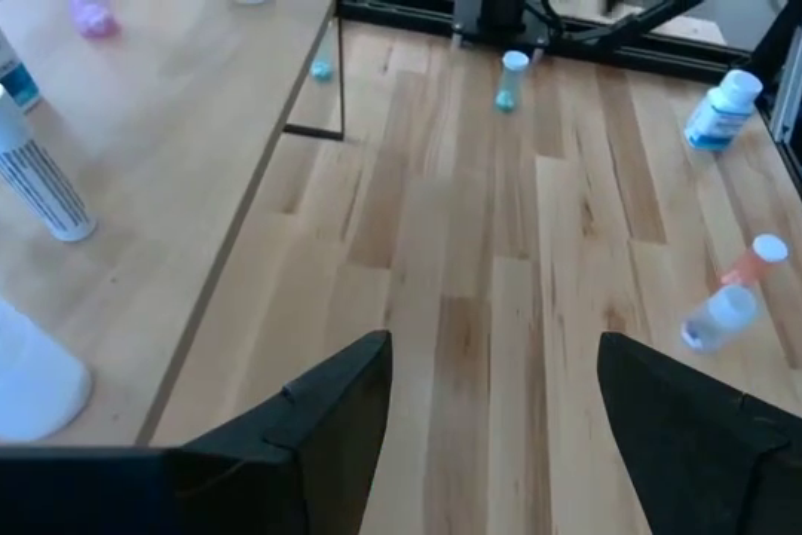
Within the frame, could more equal-width items be lined up side by side to the right of the small white-capped bottle located at (722, 112) than to its left?
Answer: No.
If you spun the picture half a turn, which of the small white-capped bottle located at (722, 112) or the white cap located at (770, 245) would sit higher in the frame?
Answer: The white cap.
Scanning the photo bottom row first and moving up, which gets encountered earlier, the white cap located at (770, 245) or the small white-capped bottle located at (722, 112)?
Answer: The white cap.
